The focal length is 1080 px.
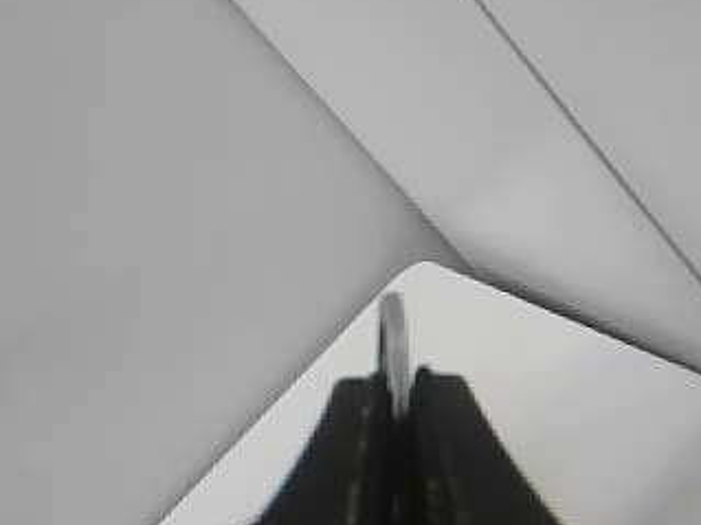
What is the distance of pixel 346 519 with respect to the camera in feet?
0.288

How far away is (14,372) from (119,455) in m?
0.095

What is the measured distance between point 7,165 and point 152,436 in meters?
0.214

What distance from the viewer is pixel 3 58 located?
0.699 metres

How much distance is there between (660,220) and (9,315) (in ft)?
1.599

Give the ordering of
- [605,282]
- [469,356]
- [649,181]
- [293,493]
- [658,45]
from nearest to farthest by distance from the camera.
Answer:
1. [293,493]
2. [658,45]
3. [649,181]
4. [605,282]
5. [469,356]

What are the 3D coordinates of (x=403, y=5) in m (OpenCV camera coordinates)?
(0.021, -0.102, 0.424)

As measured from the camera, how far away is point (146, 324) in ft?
2.501

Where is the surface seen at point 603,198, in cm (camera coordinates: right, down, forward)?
(9.7, -2.4, 40.9)

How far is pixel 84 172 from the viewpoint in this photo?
2.391 ft

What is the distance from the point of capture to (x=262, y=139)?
30.17 inches

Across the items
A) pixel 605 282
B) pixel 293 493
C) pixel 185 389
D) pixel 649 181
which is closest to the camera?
pixel 293 493

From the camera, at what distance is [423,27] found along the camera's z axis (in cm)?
42.4

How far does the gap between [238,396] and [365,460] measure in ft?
2.327

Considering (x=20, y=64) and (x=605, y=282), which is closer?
(x=605, y=282)

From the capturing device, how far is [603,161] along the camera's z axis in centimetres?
37.6

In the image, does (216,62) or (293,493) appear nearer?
(293,493)

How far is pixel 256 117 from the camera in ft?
2.498

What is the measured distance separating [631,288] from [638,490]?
0.091 metres

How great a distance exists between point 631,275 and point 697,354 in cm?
4.8

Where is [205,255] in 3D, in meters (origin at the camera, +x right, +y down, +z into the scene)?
(-0.102, -0.005, 0.768)

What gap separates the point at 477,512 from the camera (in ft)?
0.290

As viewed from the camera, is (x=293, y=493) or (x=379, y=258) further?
(x=379, y=258)
